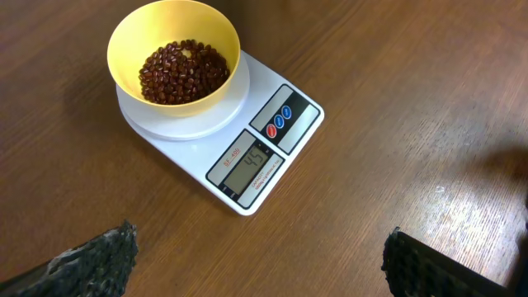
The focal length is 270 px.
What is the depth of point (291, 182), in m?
0.299
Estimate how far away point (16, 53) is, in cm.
33.3
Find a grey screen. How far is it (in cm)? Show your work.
Position in the image: (250, 162)
Edges: (231, 188), (261, 151)
Size in the image = sqrt((261 - 231)**2 + (188 - 151)**2) = 48 px
True size ~ 5.0 cm
Distance = focal length * true size / size in the image = 270 * 5.0 / 48 = 28.1 cm
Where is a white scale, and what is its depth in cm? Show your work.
Position in the image: (266, 81)
Edges: (175, 163), (255, 59)
Size in the image = sqrt((255 - 175)**2 + (163 - 59)**2) = 131 px
True size ~ 15.2 cm
Distance = focal length * true size / size in the image = 270 * 15.2 / 131 = 31.3 cm
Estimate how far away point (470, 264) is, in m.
0.283
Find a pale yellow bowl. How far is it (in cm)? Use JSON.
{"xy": [133, 37], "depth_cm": 26.3}
